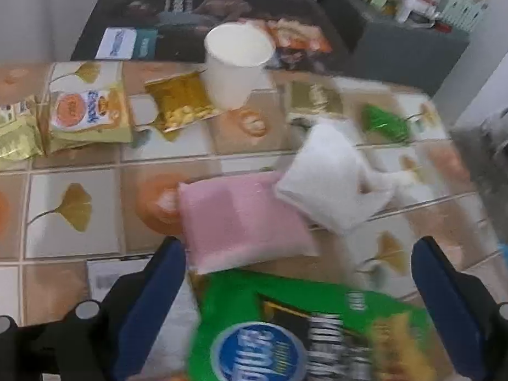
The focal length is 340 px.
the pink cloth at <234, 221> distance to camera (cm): 28
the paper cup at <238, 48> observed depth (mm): 351
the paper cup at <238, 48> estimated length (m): 0.10
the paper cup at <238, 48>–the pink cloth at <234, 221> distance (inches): 7
